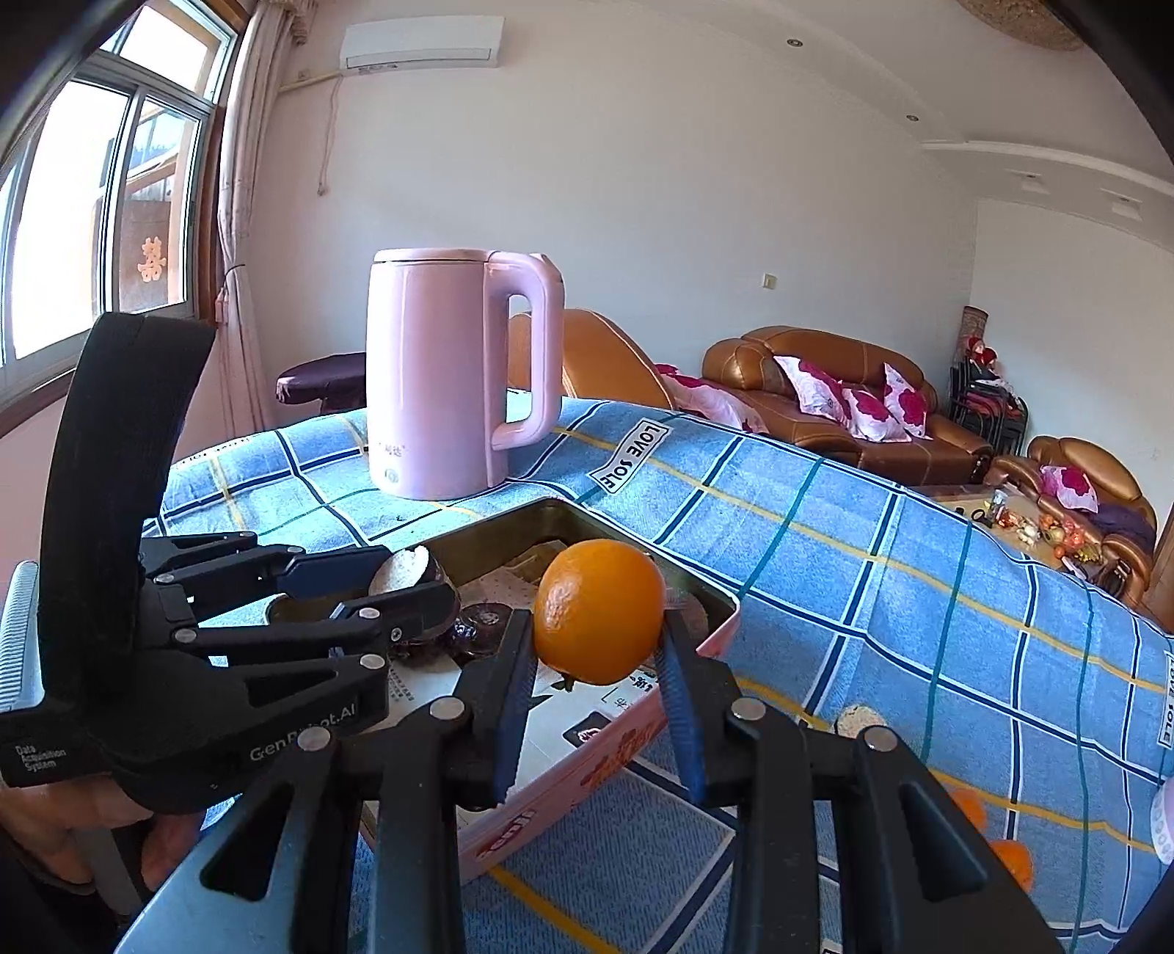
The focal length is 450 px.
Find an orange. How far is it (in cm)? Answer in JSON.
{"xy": [601, 594], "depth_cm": 10.5}
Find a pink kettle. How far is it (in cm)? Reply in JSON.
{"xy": [438, 306], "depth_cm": 31.7}
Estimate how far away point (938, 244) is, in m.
2.453
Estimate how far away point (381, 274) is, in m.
0.308
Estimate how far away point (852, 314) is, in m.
2.573
